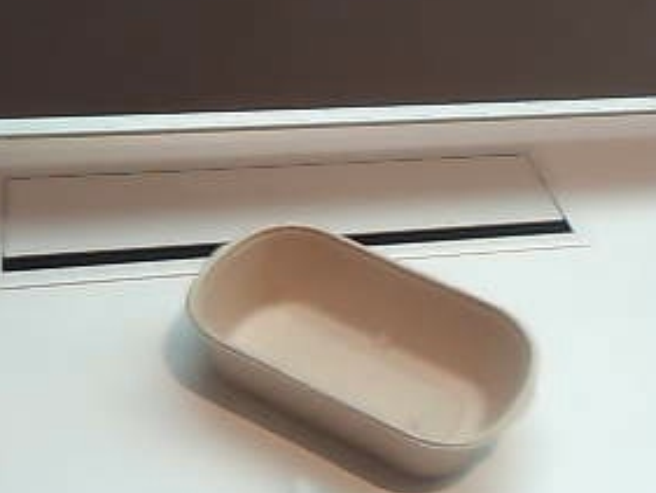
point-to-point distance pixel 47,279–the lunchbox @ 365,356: 195 millimetres
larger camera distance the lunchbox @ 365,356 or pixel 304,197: pixel 304,197
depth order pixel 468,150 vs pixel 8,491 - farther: pixel 468,150
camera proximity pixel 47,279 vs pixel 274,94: pixel 47,279
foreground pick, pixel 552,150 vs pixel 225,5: pixel 225,5
